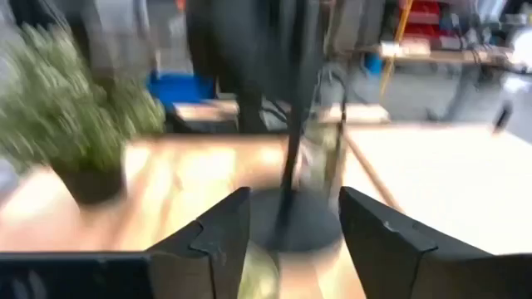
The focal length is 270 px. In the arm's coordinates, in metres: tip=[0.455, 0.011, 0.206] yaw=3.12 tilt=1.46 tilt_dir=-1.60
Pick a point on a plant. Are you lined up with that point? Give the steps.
Plant: at (75, 124)
Spot straight below the gripper: below the image
Gap right in the image: about -0.211 m
Gap up in the image: about 0.173 m
Image right, in the arm's axes = (cos(yaw), sin(yaw)) = (cos(3.12), sin(3.12)) = (-1.000, 0.022)
Image up, in the arm's axes = (-sin(yaw), cos(yaw)) = (-0.022, -1.000)
Move = gap right * image right + gap up * image up = -0.211 * (-1.000, 0.022) + 0.173 * (-0.022, -1.000) = (0.207, -0.178) m
Target = tip + move = (0.455, 0.011) + (0.207, -0.178) = (0.662, -0.167) m
Length of the move = sqrt(0.207^2 + (-0.178)^2) = 0.273 m
Lined up (within 0.02 m)? 0.273 >= 0.02, so no
